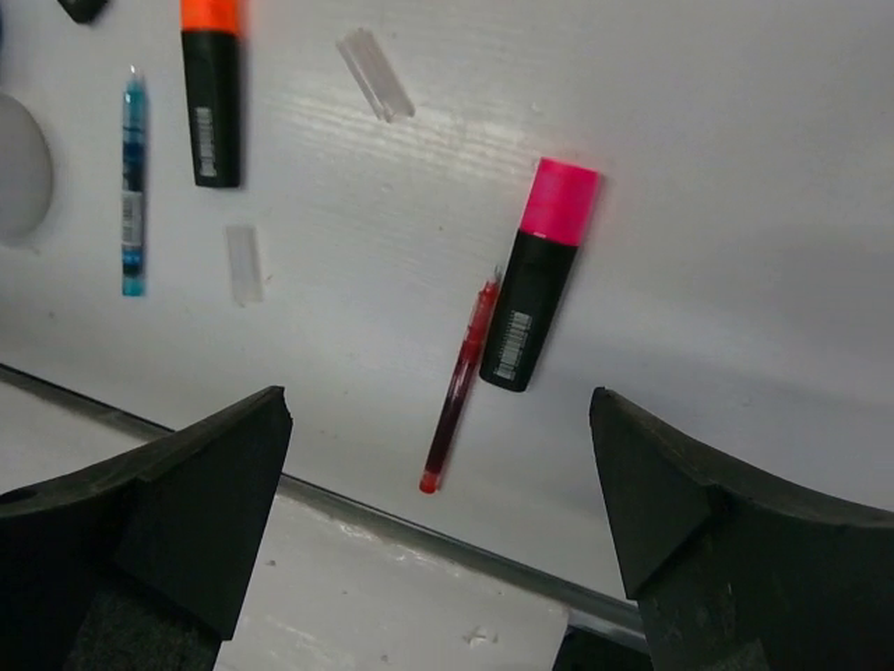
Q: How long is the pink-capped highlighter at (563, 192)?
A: 10.2 cm.
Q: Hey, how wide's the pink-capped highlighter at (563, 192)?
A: 2.6 cm.
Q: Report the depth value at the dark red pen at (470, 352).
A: 26.6 cm.
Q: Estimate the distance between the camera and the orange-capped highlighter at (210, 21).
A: 25.5 cm.
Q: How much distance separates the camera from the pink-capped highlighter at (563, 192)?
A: 22.9 cm.
